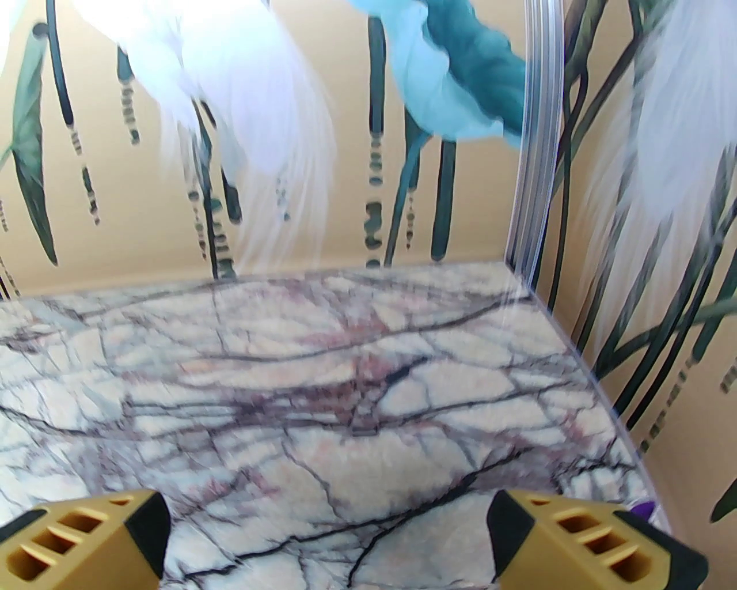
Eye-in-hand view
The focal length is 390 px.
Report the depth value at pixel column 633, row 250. Approx. 28.3 centimeters.
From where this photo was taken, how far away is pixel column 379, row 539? Approx. 20.4 centimeters.
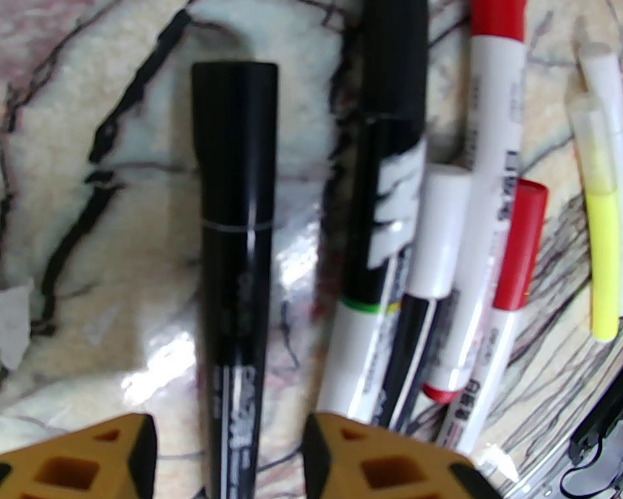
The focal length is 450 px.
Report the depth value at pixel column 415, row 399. Approx. 12.6 centimeters.
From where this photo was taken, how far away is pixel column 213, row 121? Approx. 7.5 centimeters.
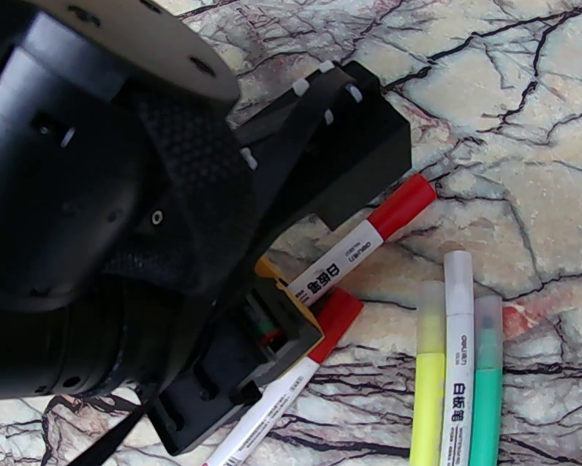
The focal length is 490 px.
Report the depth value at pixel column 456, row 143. Approx. 26.6 centimeters.
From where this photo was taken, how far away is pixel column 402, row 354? Approx. 24.4 centimeters.
